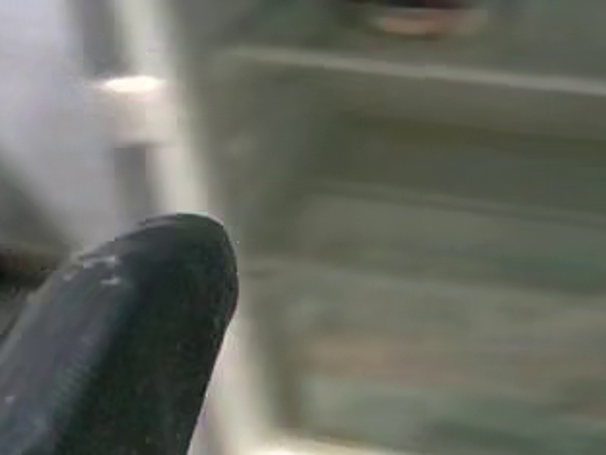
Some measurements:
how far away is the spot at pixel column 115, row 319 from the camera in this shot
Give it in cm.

approximately 7.2 cm

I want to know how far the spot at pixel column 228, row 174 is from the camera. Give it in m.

approximately 0.592 m

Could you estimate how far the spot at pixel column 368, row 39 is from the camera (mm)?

approximately 535 mm

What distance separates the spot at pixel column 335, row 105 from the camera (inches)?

approximately 31.8 in

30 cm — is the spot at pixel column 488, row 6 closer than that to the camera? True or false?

false

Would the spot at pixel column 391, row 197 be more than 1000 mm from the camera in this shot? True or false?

false

